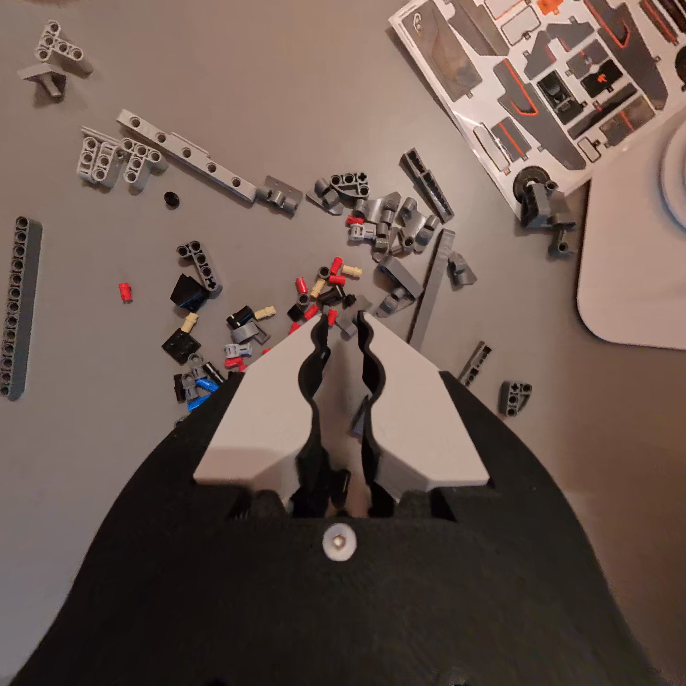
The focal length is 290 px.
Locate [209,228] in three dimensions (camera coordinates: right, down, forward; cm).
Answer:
(-8.2, -7.0, 17.6)

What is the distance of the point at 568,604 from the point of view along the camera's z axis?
0.150 feet

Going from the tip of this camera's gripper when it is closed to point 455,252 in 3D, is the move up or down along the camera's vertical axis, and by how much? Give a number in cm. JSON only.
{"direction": "up", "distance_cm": 4.3}

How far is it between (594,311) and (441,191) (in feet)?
0.416

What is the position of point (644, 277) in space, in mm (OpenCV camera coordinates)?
(197, -43, 189)

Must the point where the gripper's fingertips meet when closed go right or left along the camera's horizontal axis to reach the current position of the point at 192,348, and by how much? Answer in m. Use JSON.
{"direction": "left", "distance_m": 0.092}

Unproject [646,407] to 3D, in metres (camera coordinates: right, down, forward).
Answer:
(0.205, 0.044, 0.195)

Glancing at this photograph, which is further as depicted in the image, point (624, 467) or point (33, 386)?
point (624, 467)

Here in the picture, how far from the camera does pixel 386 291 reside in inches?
7.23

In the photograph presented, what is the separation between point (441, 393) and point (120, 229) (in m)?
0.203

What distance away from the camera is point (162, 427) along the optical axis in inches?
7.02

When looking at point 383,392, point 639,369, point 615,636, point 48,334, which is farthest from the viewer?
point 639,369

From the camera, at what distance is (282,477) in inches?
2.63

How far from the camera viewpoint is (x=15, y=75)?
0.166 m

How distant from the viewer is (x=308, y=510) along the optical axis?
18.0cm

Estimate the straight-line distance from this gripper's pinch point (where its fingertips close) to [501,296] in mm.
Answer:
110

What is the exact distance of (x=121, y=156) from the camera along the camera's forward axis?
17.0cm

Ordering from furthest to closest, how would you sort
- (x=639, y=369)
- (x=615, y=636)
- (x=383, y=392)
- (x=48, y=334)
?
(x=639, y=369) > (x=48, y=334) > (x=383, y=392) > (x=615, y=636)

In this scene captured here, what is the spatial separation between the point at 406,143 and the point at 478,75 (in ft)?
0.199

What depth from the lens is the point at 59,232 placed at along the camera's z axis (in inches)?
6.73

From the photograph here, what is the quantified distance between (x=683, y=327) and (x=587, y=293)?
0.230 feet

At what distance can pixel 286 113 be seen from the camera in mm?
176

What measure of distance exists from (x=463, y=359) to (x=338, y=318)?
8.6cm

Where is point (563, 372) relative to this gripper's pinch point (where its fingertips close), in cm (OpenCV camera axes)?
(14.6, 3.5, 3.9)

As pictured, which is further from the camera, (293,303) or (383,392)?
(293,303)

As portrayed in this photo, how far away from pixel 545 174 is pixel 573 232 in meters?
0.041
